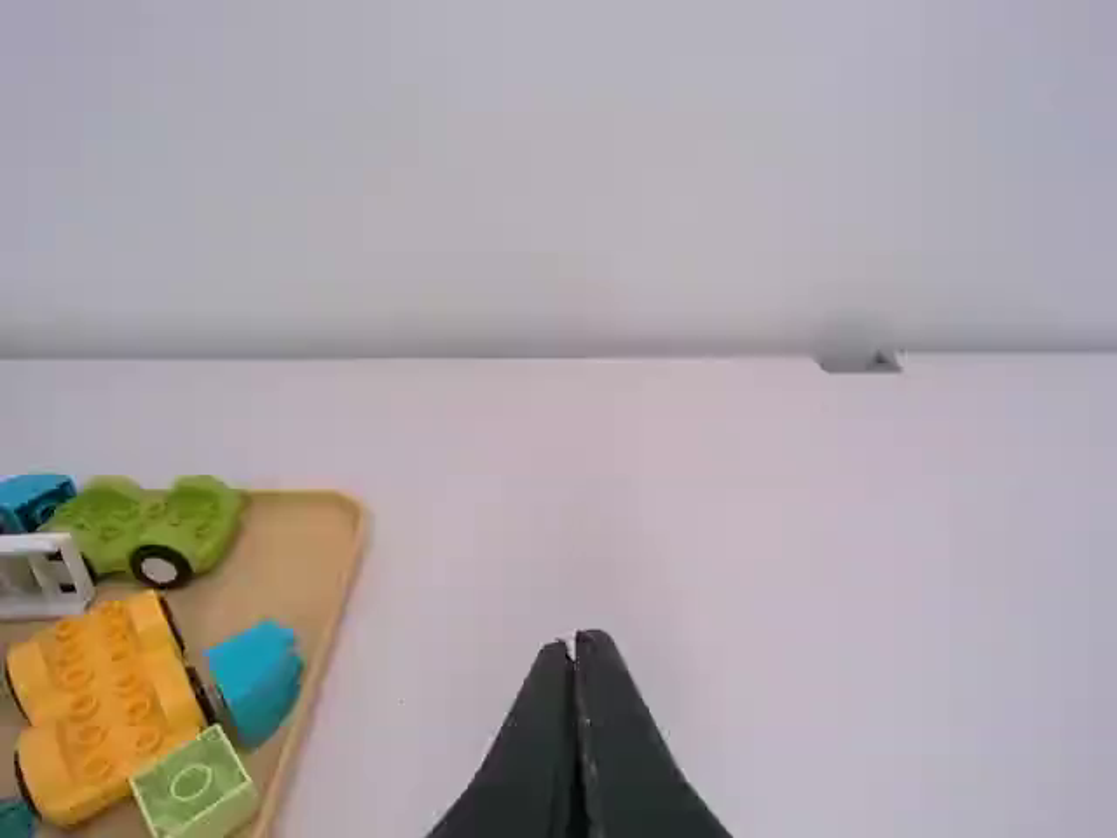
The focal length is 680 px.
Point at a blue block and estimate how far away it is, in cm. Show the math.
Pixel: (255, 678)
Endpoints: (235, 635), (280, 725)
Size in the image = √((280 - 235)² + (725 - 635)²) = 101 px
Physical size ≈ 4.1 cm
Depth = focal length × physical size / size in the image = 680 × 4.1 / 101 = 27.6 cm
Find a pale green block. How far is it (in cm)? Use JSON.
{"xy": [194, 784], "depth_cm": 24.3}
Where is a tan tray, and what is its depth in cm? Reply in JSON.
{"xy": [266, 545], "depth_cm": 37.3}
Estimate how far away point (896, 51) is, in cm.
47.5
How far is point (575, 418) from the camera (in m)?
0.486
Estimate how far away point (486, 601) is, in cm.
34.4
